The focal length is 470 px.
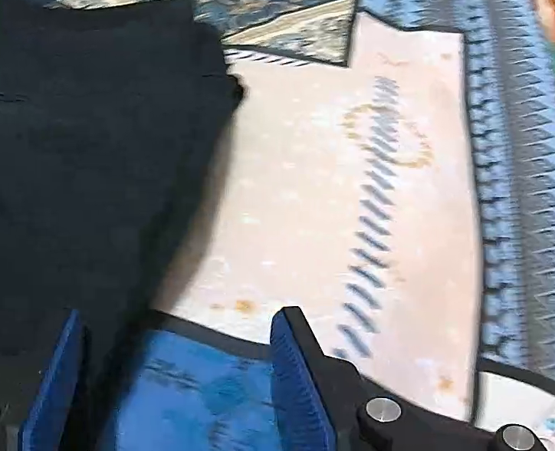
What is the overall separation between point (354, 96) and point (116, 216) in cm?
17.8

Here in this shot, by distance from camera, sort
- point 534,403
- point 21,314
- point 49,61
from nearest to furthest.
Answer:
point 21,314 < point 534,403 < point 49,61

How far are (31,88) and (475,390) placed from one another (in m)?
0.242

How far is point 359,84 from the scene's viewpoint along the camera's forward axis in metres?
0.296

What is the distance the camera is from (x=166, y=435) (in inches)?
5.05

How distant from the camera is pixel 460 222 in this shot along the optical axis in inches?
9.20

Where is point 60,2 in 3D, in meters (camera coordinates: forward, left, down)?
(0.327, 0.170, -0.184)

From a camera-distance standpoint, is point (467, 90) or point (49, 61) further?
point (467, 90)

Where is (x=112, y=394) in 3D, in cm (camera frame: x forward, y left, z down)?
(13.3, 4.9, 5.3)

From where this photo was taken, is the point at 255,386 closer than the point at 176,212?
Yes

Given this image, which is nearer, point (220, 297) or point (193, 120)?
point (220, 297)

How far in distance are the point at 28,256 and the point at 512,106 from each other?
329 mm

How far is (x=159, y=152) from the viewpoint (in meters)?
0.182

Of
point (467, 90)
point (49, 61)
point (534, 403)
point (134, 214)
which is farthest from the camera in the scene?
point (467, 90)

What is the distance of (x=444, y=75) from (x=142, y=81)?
0.758ft

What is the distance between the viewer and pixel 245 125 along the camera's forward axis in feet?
0.825

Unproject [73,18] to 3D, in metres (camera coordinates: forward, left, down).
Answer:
(0.242, 0.116, -0.123)

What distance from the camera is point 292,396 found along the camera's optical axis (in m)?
0.096

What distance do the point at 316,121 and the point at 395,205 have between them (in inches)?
2.70

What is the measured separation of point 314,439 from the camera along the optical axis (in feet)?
0.263

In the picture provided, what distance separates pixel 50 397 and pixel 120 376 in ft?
0.211

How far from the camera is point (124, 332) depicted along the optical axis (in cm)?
13.7

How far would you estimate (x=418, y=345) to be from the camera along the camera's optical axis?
179 millimetres
